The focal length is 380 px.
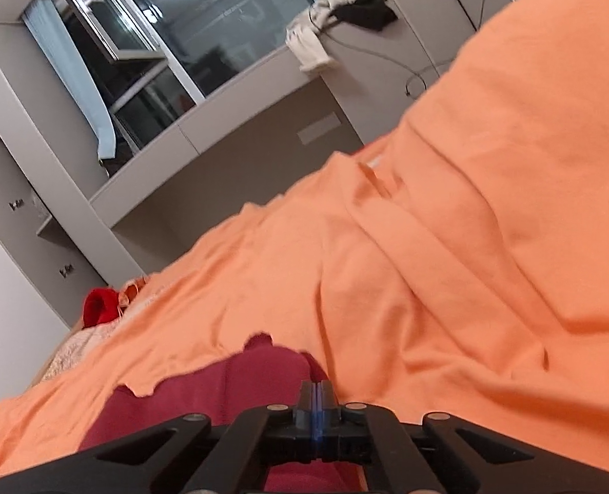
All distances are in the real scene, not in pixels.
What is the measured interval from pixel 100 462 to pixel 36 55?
2.884 m

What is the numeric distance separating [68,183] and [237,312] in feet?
6.370

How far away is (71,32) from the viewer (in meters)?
2.019

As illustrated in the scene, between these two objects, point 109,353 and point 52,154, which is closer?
point 109,353

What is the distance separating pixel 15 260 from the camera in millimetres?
1794

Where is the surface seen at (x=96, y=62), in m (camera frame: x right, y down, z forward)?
(-1.445, -1.349, 2.163)

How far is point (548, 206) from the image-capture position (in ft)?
0.708

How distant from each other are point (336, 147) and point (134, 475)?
2.248 m

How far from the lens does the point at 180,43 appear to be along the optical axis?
2.247 metres

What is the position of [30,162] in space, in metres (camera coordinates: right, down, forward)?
(-1.602, -0.561, 1.775)

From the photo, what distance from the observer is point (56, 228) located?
7.121 ft

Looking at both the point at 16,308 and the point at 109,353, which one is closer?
the point at 109,353

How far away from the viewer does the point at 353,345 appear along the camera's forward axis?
0.847ft

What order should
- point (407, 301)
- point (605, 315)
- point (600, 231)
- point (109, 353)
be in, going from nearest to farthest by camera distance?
point (605, 315)
point (600, 231)
point (407, 301)
point (109, 353)

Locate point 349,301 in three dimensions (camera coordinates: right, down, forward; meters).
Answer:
(0.034, 0.041, 0.286)

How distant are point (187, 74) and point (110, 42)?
0.624 m

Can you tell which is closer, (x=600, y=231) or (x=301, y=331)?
(x=600, y=231)

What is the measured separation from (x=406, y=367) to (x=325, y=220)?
0.254 metres

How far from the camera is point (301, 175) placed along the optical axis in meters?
2.285

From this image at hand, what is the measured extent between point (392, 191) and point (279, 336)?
18.0 centimetres

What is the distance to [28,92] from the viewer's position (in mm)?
1710

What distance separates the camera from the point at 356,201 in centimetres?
38.0

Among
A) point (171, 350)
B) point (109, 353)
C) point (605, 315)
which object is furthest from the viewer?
point (109, 353)
